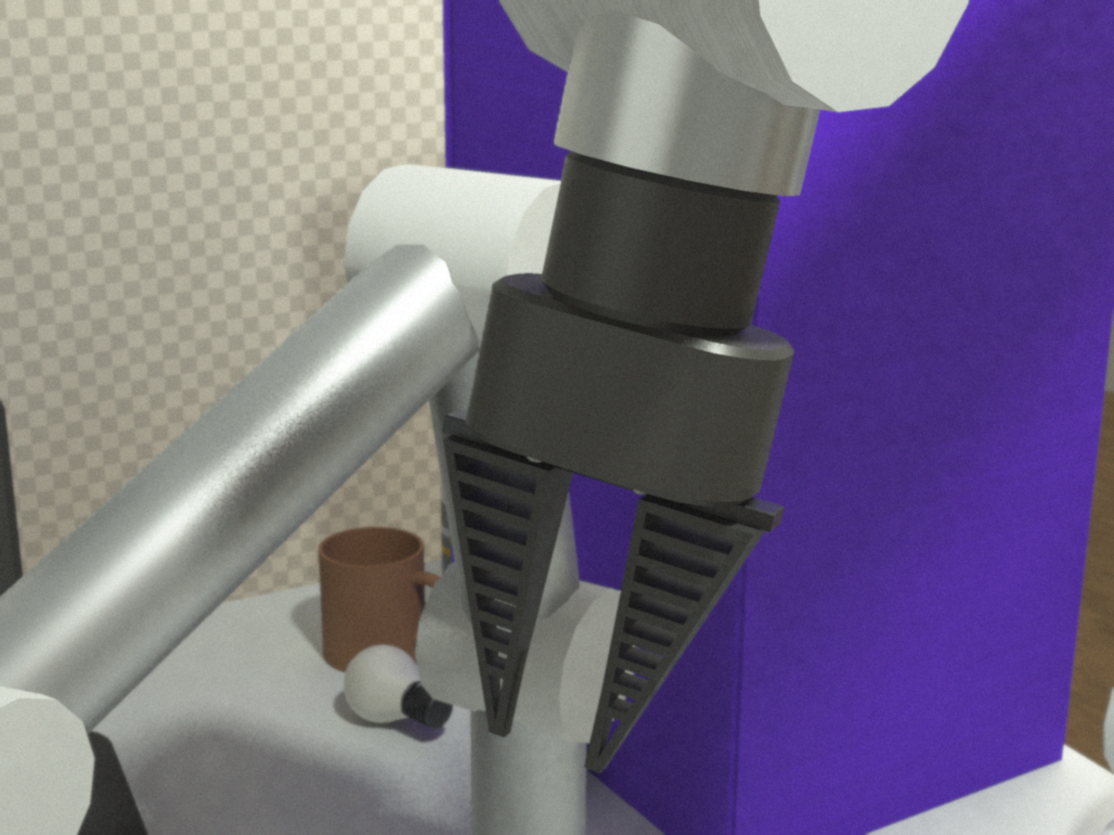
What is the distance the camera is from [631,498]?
966 mm

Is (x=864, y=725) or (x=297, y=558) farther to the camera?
(x=297, y=558)

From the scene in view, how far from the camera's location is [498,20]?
3.307 ft

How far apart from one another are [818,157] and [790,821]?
0.39 metres

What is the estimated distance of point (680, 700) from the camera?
3.137 feet

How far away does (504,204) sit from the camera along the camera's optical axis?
665 millimetres

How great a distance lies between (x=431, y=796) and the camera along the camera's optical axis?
1036mm

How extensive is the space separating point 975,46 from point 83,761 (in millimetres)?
579

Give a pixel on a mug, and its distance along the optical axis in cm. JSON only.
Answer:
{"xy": [370, 591], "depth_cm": 117.0}

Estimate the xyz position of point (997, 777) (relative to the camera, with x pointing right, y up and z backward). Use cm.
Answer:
(28.2, -23.0, -104.9)

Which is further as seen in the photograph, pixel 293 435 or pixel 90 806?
pixel 90 806

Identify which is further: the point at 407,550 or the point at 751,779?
the point at 407,550

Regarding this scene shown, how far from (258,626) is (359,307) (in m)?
0.66

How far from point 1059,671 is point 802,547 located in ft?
0.85

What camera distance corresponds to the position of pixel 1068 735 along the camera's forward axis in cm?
253.5

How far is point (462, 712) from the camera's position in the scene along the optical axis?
113.9 centimetres

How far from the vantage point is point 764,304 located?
2.756 ft

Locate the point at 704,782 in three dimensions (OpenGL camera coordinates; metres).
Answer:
(0.085, -0.211, -0.948)
